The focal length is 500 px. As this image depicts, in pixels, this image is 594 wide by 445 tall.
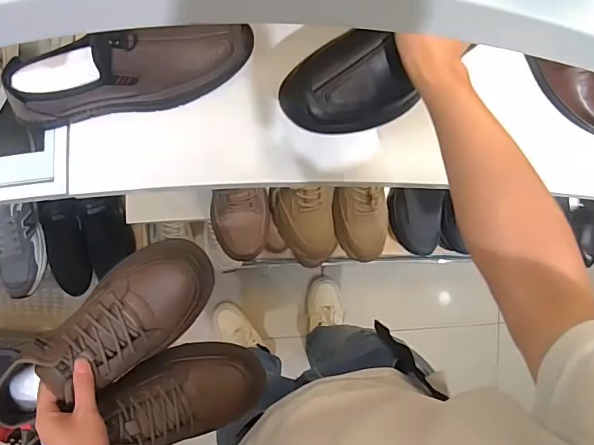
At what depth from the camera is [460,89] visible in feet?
1.247

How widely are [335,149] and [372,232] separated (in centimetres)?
35.0

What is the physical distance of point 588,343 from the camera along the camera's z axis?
264 mm

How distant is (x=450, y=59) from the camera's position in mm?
379

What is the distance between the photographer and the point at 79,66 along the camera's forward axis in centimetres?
45.5

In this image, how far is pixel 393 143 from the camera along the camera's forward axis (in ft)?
1.872

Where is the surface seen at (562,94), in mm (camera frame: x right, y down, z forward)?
(362, -191, 603)

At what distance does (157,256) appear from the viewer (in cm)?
48.1

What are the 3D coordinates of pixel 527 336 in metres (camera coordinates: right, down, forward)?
(0.167, 0.076, 0.326)

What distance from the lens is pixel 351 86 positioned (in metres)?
0.444

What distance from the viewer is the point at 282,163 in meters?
0.559

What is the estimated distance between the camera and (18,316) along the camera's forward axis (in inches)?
48.46

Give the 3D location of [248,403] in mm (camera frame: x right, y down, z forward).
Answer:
(-51, 190, 499)
